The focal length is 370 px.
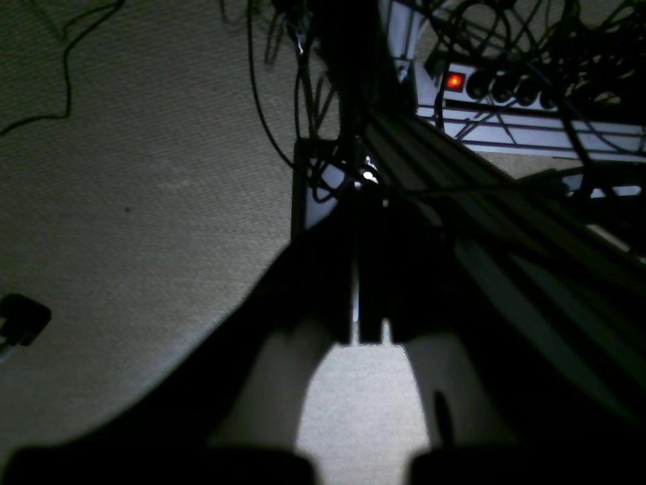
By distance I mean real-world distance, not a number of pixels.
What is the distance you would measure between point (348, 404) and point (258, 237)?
0.530 meters

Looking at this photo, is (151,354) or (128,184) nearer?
(128,184)

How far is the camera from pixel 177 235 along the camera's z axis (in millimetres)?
730

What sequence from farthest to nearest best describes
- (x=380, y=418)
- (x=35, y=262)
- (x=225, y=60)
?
(x=380, y=418) > (x=35, y=262) > (x=225, y=60)

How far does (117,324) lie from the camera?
815 mm

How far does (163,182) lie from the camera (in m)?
0.687

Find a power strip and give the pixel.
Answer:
(492, 84)

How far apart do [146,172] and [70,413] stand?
0.642 m

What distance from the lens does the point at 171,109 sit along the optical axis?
635mm

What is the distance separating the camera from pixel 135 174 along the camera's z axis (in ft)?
2.229

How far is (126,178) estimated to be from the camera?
68.2cm

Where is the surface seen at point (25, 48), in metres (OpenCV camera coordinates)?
(-0.437, -0.287, 0.600)

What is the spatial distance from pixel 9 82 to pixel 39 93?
41 millimetres

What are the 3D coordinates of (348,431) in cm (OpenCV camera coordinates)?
(7.5, 52.8, 101.5)

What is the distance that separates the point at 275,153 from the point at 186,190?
174 mm

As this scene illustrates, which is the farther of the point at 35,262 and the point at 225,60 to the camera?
the point at 35,262

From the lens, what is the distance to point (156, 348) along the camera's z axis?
846mm

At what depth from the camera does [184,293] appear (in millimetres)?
788
